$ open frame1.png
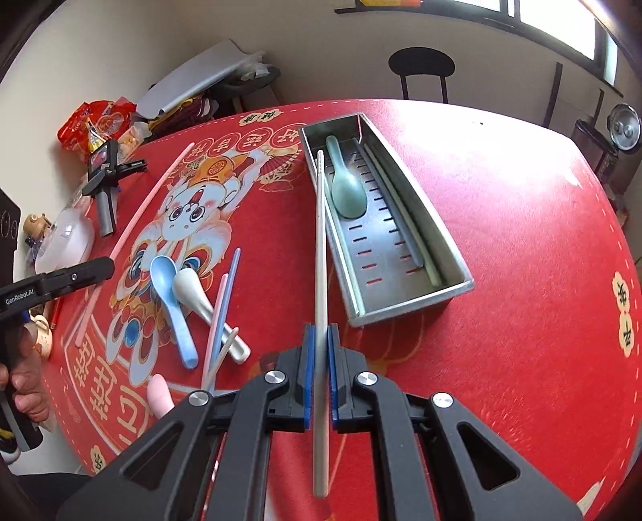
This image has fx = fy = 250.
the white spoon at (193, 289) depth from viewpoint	0.235 meters
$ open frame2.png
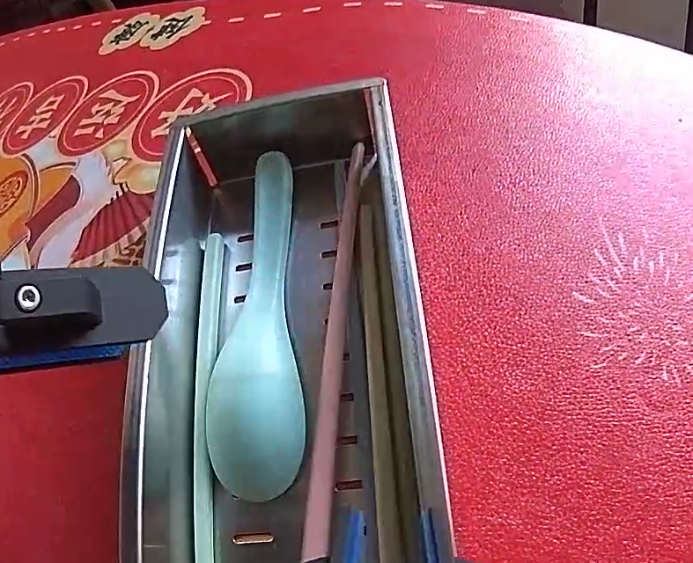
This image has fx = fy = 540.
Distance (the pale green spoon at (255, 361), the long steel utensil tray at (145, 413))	0.043 meters
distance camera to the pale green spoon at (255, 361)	0.185 meters
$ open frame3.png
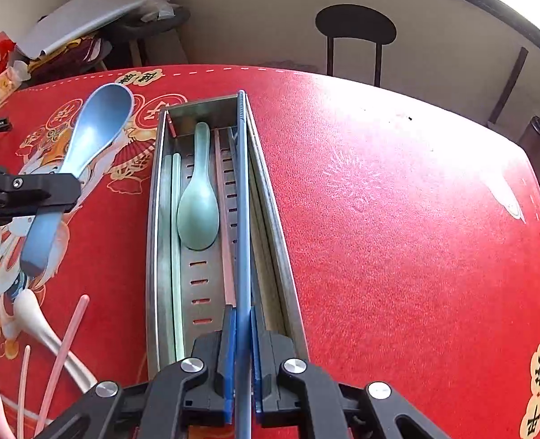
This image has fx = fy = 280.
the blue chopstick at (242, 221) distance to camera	0.139 meters
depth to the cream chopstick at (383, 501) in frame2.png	0.164 meters
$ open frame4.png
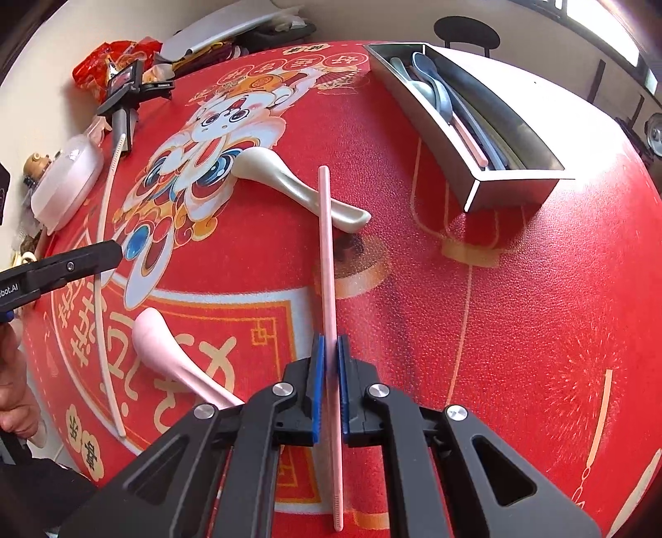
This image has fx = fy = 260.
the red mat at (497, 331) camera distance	0.120 meters
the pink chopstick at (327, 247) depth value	0.146 meters
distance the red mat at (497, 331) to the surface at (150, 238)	0.285 meters
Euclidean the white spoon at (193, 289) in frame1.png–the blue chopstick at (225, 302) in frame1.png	0.044 meters
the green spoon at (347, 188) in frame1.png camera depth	0.258 meters
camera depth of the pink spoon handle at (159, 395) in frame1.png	0.184 meters
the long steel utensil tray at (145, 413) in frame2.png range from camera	0.161 meters
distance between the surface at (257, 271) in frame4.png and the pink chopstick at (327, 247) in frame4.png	0.050 meters
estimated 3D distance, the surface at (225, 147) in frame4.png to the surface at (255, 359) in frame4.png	0.219 meters
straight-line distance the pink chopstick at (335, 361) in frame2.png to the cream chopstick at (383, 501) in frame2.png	0.056 meters
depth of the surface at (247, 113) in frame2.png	0.231 meters
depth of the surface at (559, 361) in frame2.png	0.188 meters
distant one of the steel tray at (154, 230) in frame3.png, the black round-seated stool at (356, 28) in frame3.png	the black round-seated stool
